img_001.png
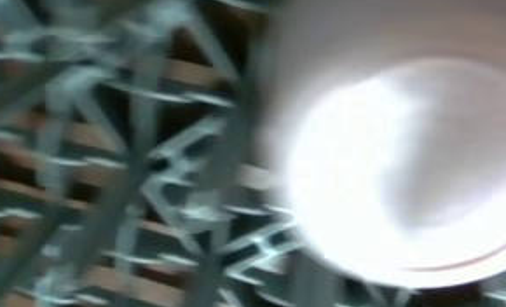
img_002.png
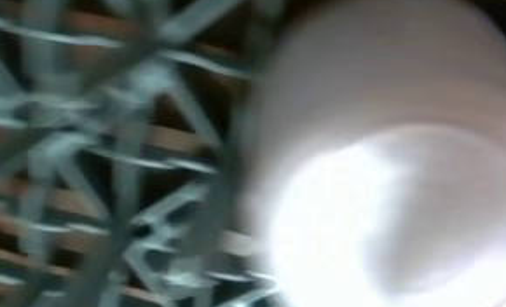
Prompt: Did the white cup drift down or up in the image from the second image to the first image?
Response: up

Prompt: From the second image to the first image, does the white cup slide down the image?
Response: no

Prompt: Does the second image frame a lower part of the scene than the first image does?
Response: no

